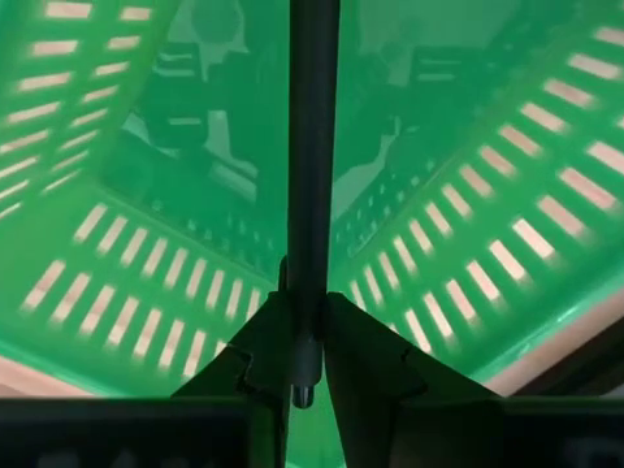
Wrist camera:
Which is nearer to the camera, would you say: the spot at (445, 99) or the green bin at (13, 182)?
green bin at (13, 182)
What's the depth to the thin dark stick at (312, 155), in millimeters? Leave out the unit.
90
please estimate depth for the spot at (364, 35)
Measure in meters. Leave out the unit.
0.111
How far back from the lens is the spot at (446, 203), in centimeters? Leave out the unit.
12.6
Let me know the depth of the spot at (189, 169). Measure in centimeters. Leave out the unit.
12.6
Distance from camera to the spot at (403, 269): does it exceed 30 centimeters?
No.
